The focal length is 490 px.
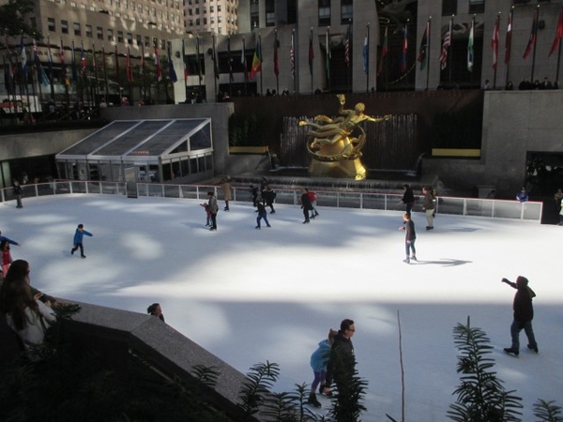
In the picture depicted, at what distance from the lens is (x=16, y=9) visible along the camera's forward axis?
2381cm

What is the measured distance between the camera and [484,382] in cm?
226

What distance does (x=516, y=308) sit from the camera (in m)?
7.01

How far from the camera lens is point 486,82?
90.6 feet

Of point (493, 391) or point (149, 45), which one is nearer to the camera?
point (493, 391)

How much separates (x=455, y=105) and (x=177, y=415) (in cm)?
2573

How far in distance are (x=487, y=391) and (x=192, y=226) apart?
14570 millimetres

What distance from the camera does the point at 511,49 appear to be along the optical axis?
32875mm

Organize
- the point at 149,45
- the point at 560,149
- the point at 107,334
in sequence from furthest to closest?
the point at 149,45 → the point at 560,149 → the point at 107,334

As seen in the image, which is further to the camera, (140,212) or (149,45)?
(149,45)

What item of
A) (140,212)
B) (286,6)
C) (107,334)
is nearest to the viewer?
(107,334)

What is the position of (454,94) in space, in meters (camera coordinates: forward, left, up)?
(25.33, -9.03, 6.10)

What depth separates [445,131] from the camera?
982 inches

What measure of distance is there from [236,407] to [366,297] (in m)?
7.02

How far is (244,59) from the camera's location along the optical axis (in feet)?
105

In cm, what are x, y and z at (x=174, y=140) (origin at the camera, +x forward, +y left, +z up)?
(2684, 589, 392)

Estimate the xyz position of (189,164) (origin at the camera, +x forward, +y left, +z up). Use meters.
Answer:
(27.56, 5.25, 2.64)

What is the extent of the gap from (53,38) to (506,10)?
161ft

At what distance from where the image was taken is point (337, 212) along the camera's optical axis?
18141 mm

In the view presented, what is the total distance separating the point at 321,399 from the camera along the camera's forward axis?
6.09 metres

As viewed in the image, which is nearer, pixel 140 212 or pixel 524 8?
pixel 140 212

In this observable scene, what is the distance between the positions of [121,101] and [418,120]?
21.1 meters

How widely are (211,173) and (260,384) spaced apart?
91.5 ft
